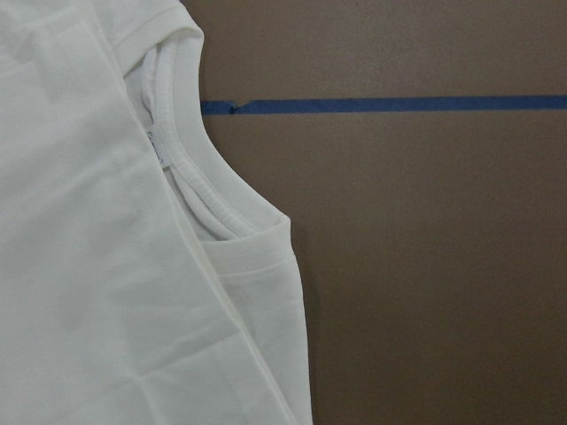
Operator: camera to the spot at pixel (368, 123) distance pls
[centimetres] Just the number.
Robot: 26.4
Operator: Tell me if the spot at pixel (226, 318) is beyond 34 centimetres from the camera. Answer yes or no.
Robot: no
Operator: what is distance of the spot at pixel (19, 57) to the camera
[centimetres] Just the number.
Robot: 27.3
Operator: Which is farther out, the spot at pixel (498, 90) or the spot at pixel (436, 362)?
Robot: spot at pixel (498, 90)
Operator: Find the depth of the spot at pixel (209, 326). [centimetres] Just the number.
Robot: 23.1
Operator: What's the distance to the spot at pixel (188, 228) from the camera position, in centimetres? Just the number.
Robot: 24.4
